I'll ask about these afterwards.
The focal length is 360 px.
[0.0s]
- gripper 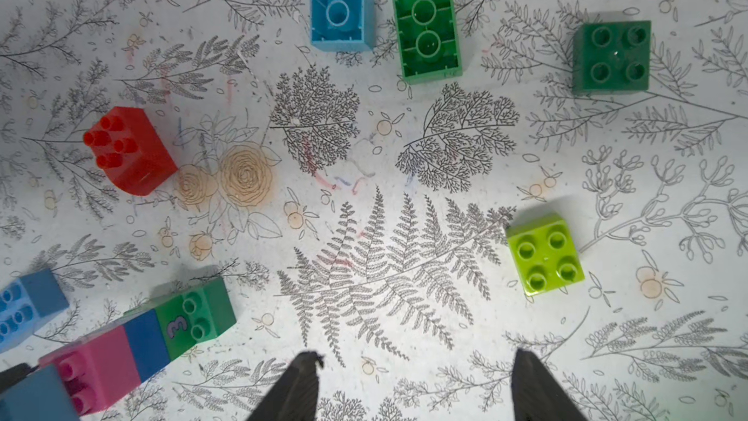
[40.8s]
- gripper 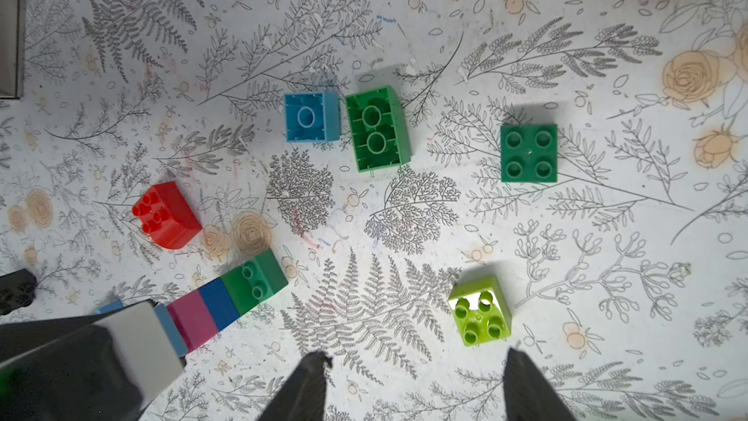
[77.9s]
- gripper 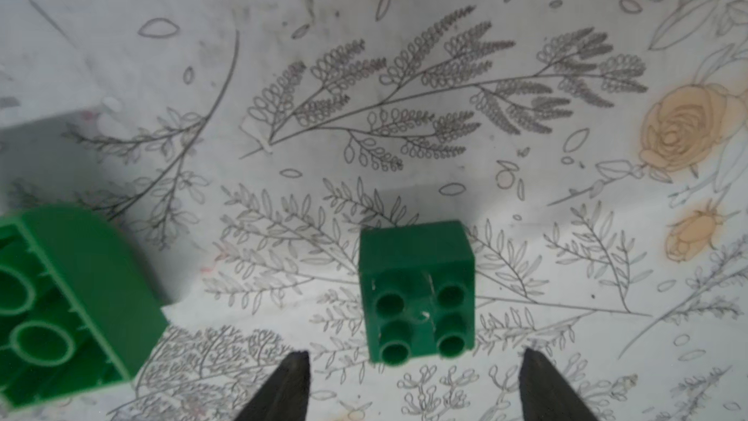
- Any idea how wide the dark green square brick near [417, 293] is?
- Looks like 31 mm.
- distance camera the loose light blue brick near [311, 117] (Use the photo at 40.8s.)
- Somewhere near 252 mm.
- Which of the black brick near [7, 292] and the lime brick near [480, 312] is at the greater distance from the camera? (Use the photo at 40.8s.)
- That would be the black brick.
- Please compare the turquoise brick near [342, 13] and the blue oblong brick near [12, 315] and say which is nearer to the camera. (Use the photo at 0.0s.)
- The turquoise brick is nearer the lens.
